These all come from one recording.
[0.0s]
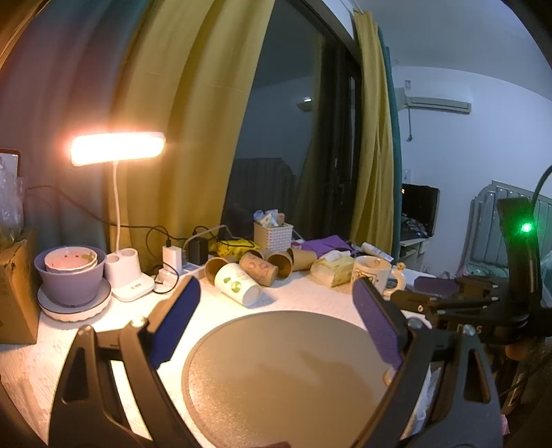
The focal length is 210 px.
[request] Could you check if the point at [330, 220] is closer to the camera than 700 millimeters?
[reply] no
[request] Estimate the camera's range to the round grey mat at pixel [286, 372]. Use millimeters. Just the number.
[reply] 235
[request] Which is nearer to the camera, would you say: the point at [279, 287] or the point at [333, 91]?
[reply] point at [279, 287]
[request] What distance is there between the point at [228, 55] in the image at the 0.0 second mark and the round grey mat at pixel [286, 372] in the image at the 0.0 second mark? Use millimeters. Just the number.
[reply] 689
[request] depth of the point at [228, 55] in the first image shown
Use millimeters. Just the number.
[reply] 423
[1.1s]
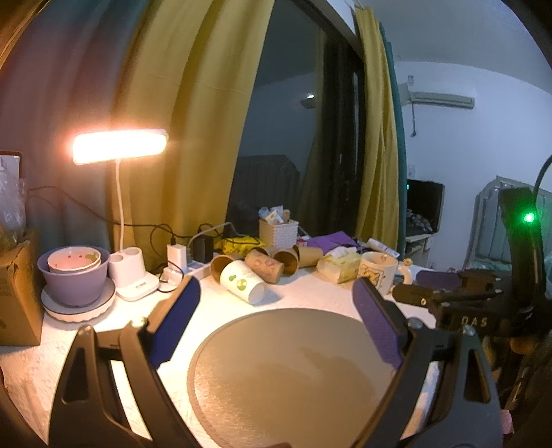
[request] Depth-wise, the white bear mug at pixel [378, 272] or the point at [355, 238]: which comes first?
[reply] white bear mug at pixel [378, 272]
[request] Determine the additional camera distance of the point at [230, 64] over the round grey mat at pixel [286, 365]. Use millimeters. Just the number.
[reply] 185
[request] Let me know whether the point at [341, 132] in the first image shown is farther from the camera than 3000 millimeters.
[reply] no
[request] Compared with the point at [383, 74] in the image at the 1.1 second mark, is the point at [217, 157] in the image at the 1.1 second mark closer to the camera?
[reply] yes
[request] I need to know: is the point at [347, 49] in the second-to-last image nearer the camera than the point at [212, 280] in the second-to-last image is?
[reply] no
